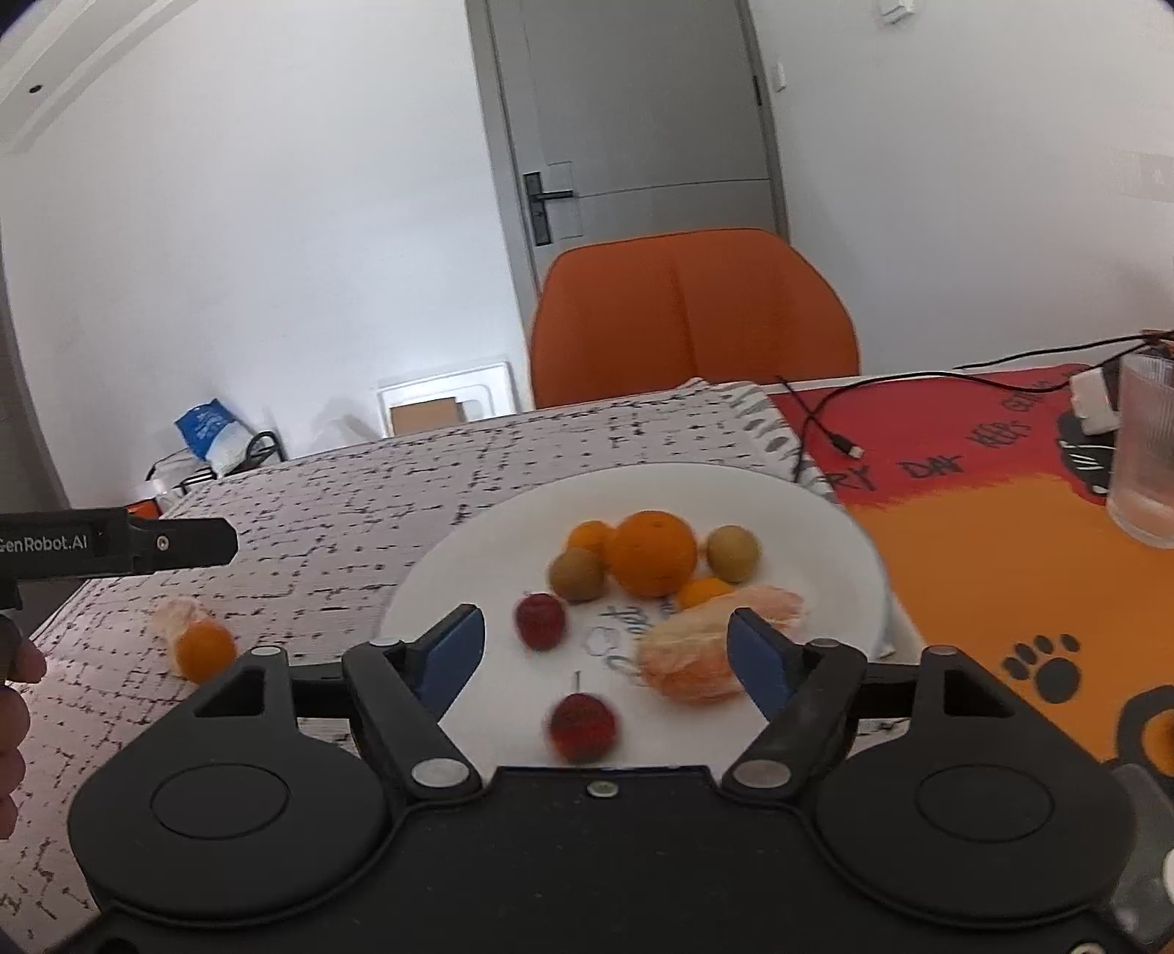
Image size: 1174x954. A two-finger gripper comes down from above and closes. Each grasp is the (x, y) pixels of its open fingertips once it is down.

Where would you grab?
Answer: [[508, 609], [586, 655]]

